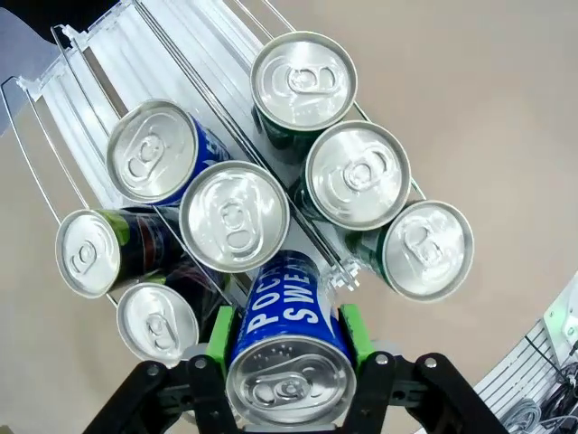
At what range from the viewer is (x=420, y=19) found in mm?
281

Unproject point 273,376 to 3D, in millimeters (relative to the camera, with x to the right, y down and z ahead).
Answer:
(-6, 55, 104)

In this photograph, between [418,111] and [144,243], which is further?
[418,111]

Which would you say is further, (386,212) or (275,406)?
(386,212)

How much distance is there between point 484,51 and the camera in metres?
0.286

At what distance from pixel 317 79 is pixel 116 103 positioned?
231 millimetres

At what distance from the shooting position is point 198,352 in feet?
0.375

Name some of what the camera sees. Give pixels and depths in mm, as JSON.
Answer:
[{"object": "lanes", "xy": [100, 62], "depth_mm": 272}, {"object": "blue beverage can", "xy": [287, 361], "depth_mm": 104}]

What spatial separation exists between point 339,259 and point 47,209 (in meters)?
0.312

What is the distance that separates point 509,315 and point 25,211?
0.573 meters

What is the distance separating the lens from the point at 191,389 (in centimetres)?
8.6

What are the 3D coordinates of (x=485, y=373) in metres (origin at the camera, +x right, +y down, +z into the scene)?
(0.237, 0.187, 0.313)

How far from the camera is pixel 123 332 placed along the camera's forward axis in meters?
0.170

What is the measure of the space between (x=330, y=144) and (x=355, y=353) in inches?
3.72

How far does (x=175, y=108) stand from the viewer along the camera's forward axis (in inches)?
5.83

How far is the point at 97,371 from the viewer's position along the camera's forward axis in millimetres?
298

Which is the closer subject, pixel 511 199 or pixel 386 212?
pixel 386 212

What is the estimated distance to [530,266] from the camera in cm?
30.6
